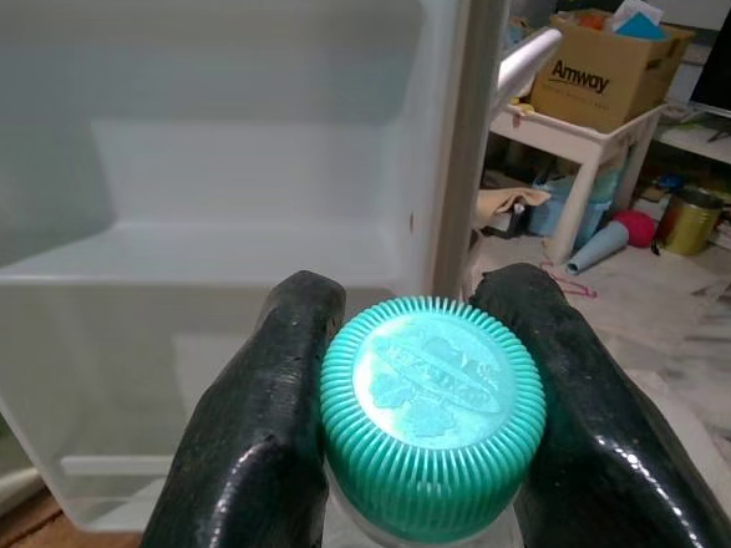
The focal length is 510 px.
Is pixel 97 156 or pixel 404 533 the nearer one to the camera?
pixel 404 533

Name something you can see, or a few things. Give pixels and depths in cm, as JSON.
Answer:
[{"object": "teal ribbed cap", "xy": [431, 397], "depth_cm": 6.7}]

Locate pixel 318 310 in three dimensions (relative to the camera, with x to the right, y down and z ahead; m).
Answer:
(-0.007, 0.006, 0.078)

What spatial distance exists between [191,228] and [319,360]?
370mm

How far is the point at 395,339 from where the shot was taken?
73 millimetres

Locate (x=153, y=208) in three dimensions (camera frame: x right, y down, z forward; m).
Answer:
(-0.173, -0.053, 0.404)

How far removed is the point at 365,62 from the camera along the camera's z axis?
12.94 inches

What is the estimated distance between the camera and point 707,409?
1100mm

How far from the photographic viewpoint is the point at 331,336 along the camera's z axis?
3.08 inches

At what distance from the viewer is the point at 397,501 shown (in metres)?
0.06

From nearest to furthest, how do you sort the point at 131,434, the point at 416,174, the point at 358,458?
the point at 358,458 → the point at 416,174 → the point at 131,434

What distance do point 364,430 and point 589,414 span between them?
28 mm

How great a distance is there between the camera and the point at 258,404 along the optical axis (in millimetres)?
61

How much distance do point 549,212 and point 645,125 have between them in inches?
15.40

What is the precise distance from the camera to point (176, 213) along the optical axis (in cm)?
40.7

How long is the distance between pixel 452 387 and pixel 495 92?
1.016ft

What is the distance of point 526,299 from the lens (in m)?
0.08
